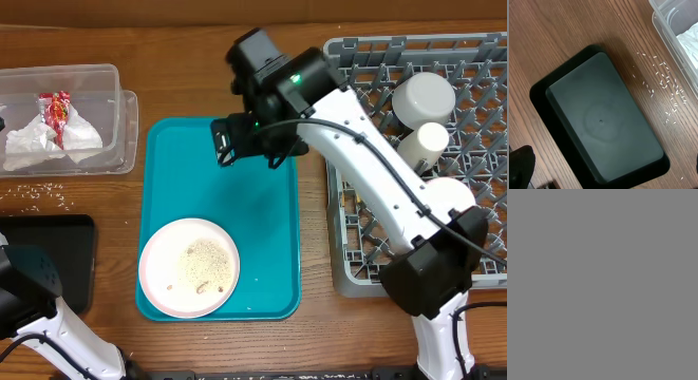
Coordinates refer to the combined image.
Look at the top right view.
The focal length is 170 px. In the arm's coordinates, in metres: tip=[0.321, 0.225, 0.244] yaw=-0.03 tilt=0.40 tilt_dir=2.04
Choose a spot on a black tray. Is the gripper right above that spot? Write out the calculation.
Black tray: at (601, 121)
Where the gripper would land: (640, 98)
Offset right in the picture ≈ -0.083 m
Offset up in the picture ≈ -0.050 m
Picture right, in the arm's axes = (cos(yaw), sin(yaw)) = (cos(-0.03), sin(-0.03)) = (1.000, -0.030)
Picture up, in the arm's axes = (-sin(yaw), cos(yaw)) = (0.030, 1.000)
Move = offset right · picture right + offset up · picture up = -0.083 · (1.000, -0.030) + (-0.050) · (0.030, 1.000) = (-0.085, -0.048) m
Goal = tip + move = (0.321, 0.225) + (-0.085, -0.048) = (0.236, 0.177) m
Length of the move = √((-0.085)² + (-0.048)²) = 0.098 m
Lined up (within 0.02 m)? 0.098 ≥ 0.02, so no
